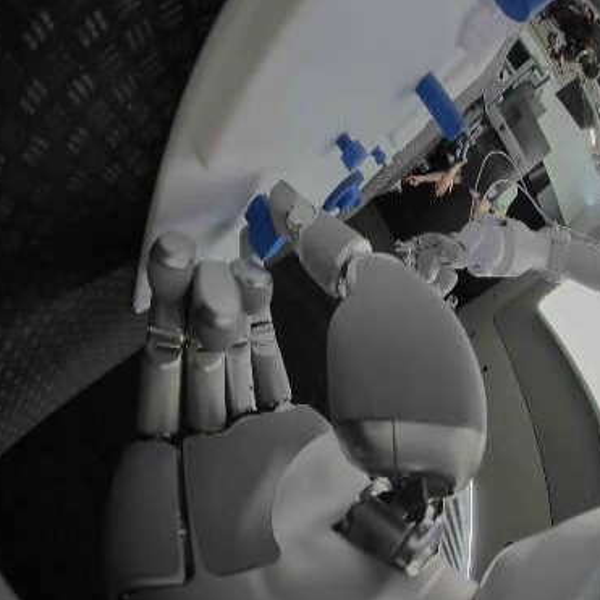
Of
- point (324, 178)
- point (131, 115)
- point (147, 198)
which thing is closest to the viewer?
point (131, 115)

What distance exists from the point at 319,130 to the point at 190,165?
0.179 ft

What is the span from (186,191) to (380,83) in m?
0.095

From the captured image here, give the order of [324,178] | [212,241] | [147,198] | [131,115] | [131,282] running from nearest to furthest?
[131,115] → [147,198] → [131,282] → [212,241] → [324,178]

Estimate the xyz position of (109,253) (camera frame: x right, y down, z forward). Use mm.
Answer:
(-79, -14, 68)

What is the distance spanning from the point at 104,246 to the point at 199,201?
1.75 inches

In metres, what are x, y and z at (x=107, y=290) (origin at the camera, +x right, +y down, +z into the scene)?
(-0.096, -0.002, 0.084)

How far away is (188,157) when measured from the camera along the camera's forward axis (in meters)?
0.061

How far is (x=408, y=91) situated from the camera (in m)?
0.108

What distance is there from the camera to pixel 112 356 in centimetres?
14.3

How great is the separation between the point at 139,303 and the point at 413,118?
28.4 centimetres

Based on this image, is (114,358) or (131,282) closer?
(131,282)

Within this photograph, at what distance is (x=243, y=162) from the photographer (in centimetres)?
6.4

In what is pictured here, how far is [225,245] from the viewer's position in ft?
0.509

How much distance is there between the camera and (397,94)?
0.103 meters

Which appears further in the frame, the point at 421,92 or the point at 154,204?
the point at 421,92

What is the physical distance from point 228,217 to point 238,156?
6.9 centimetres

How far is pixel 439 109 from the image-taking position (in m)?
0.103

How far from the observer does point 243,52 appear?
0.035 m

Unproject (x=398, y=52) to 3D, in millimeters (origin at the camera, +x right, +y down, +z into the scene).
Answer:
(41, -80, 61)

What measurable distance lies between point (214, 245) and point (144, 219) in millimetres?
68

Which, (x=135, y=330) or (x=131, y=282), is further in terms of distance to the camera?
(x=135, y=330)

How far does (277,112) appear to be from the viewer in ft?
0.178
